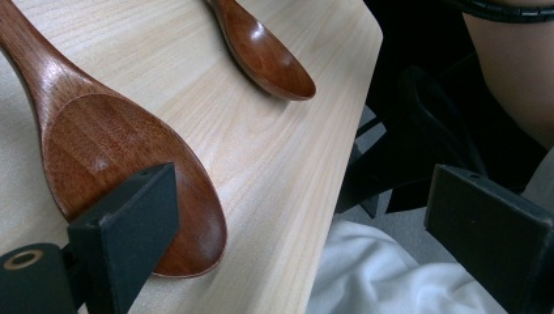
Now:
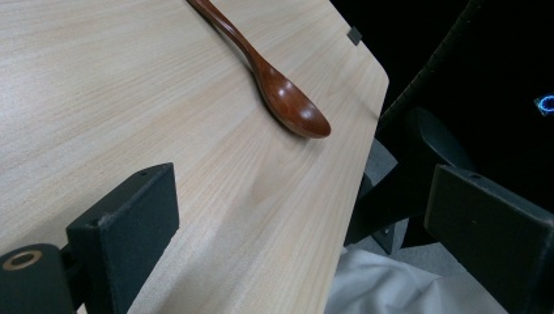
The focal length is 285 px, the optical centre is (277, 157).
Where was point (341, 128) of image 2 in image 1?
[328, 91]
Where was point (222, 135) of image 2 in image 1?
[169, 96]
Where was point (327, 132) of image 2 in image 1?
[311, 94]
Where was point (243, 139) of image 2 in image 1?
[200, 101]
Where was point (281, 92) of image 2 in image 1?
[253, 41]
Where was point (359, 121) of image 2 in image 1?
[349, 82]
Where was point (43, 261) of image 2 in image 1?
on the gripper
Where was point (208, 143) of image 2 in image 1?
[147, 106]
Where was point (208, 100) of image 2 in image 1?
[149, 47]
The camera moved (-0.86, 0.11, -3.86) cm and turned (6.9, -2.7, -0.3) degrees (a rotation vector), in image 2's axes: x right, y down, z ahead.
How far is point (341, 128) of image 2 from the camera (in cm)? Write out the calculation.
Match in image 1: (328, 91)
Lens distortion: small
Without the rotation = (328, 91) rotated by (-6.9, 2.7, 0.3) degrees = (341, 126)
Parallax in y = 126 - 128 = -2 px, too small to triangulate
Estimated depth ≈ 25.7 cm
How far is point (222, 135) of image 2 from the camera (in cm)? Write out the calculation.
Match in image 1: (169, 96)
Lens distortion: small
Without the rotation = (169, 96) rotated by (-6.9, 2.7, 0.3) degrees = (186, 131)
Parallax in x = 186 - 222 = -36 px
Pixels from centre = 186 - 277 = -91 px
Depth = (focal length * move right - pixels from centre * move ahead) / parallax = (285 * (-0.86) - (-91) * (-3.86)) / (-36) = (-245.1 - 351.26) / (-36) = -596.36 / (-36) = 16.6 cm
